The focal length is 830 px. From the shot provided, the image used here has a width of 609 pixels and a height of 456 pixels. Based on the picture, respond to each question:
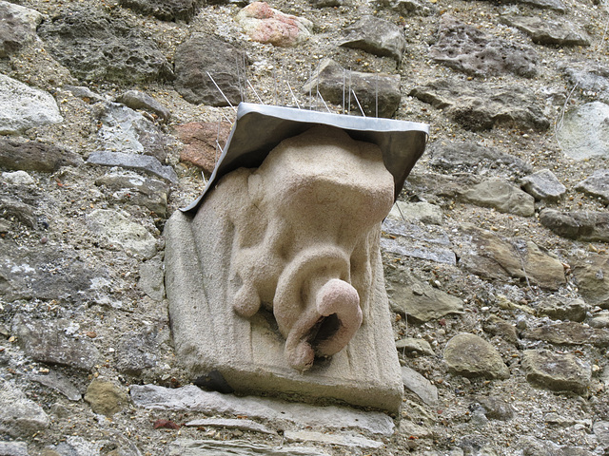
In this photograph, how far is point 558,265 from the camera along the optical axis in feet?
9.80

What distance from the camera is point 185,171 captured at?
2.88m

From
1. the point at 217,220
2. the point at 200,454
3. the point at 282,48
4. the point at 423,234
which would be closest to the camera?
the point at 200,454

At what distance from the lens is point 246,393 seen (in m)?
2.17

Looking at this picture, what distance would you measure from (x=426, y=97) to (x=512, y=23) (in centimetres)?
83

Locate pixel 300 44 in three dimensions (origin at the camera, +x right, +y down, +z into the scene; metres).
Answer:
(-0.02, -0.81, 3.64)

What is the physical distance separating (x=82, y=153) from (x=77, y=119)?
0.63 ft

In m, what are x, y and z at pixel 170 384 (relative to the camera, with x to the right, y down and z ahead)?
(-0.34, 0.40, 2.13)

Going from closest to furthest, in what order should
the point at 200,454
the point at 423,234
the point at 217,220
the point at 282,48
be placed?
1. the point at 200,454
2. the point at 217,220
3. the point at 423,234
4. the point at 282,48

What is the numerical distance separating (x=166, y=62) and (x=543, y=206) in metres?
1.58

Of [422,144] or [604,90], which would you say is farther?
[604,90]

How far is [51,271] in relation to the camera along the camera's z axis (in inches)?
89.4

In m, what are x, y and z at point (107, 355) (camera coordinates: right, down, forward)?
(-0.51, 0.33, 2.12)

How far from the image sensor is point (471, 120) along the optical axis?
137 inches

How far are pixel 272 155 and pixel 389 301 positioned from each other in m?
0.73

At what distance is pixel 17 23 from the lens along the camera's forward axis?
308cm

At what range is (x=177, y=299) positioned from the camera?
7.51 ft

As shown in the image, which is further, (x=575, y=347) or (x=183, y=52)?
(x=183, y=52)

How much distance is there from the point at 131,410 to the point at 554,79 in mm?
2622

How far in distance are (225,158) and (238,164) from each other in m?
0.06

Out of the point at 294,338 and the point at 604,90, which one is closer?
the point at 294,338

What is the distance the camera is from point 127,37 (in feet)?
10.7

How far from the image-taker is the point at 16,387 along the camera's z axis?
1945 millimetres
